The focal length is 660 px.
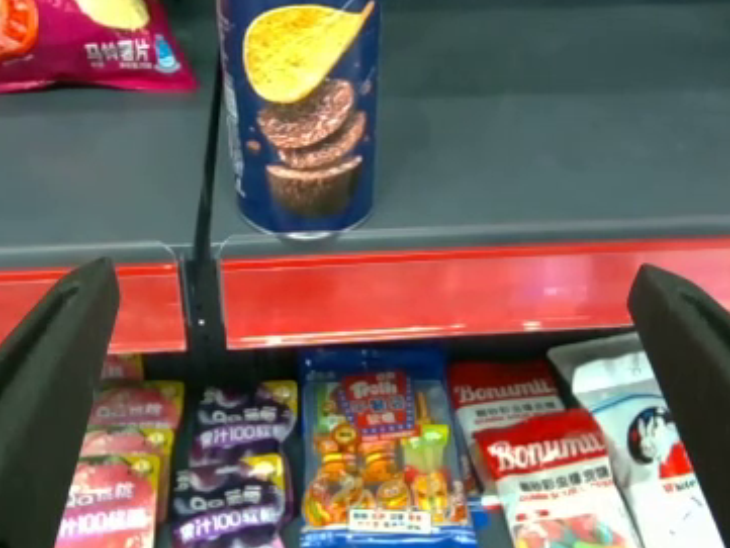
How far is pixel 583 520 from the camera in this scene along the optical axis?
616 mm

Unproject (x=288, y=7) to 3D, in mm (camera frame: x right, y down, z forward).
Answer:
(-26, -90, 226)

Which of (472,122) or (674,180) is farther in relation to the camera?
(472,122)

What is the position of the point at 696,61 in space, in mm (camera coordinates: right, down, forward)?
(224, -143, 466)

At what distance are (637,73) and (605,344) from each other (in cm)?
36.4

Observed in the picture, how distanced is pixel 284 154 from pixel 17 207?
0.463 feet

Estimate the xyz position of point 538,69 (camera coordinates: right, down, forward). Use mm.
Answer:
(114, -134, 449)

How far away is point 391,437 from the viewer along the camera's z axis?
0.653m

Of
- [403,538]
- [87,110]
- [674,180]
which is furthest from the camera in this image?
[403,538]

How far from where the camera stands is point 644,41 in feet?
1.607

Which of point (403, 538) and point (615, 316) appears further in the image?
point (403, 538)

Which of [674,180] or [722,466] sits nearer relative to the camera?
[722,466]

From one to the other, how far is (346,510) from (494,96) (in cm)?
38.7

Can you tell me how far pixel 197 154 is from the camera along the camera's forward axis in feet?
1.138

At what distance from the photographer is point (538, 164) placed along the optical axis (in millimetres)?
349

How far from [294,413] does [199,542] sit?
0.527 ft

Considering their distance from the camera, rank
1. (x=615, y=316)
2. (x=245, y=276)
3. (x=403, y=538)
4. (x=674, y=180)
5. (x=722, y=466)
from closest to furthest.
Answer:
(x=722, y=466)
(x=245, y=276)
(x=615, y=316)
(x=674, y=180)
(x=403, y=538)

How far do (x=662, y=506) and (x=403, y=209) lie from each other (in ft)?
1.604

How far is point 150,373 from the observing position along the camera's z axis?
0.715 m

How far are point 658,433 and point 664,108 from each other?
14.85 inches

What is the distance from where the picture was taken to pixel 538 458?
642mm

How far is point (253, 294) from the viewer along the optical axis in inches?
10.98

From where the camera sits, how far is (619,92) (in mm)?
425
